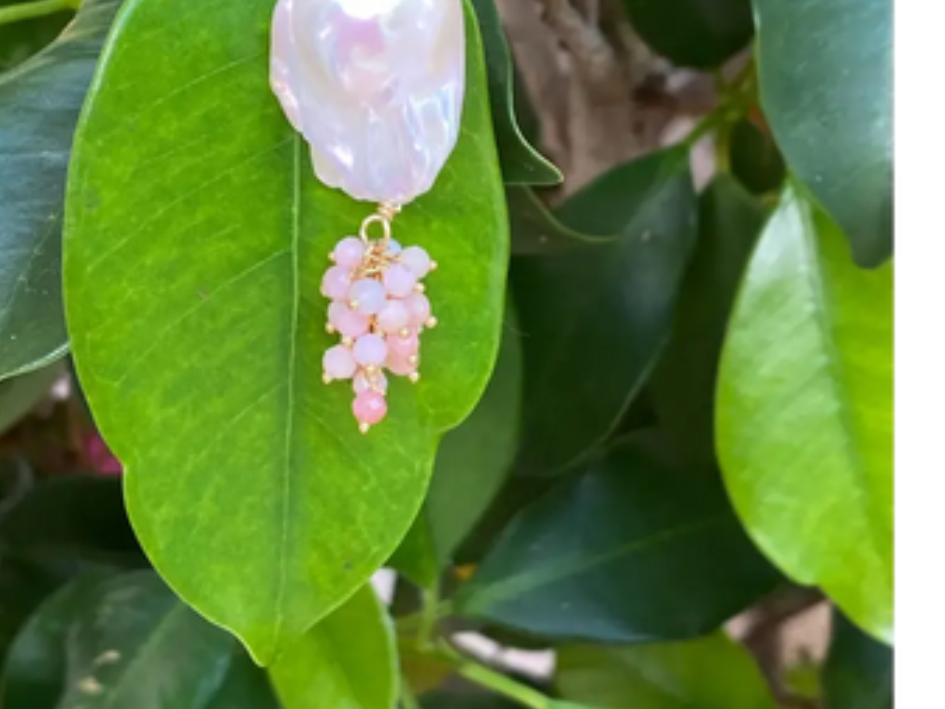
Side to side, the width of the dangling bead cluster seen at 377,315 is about 0.4 inches.
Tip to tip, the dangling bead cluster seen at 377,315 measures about 0.8 inches.
